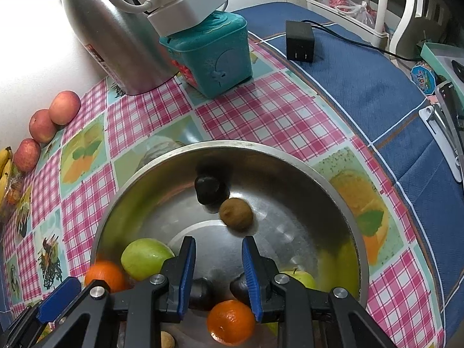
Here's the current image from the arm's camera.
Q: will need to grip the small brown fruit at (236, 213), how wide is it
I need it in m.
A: 0.031 m
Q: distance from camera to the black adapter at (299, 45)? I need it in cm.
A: 18.1 cm
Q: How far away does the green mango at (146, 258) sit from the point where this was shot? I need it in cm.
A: 13.8 cm
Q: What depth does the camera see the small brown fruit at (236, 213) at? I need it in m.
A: 0.153 m
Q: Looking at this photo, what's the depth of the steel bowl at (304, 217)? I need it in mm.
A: 145 mm
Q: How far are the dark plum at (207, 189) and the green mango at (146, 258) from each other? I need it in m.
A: 0.074 m
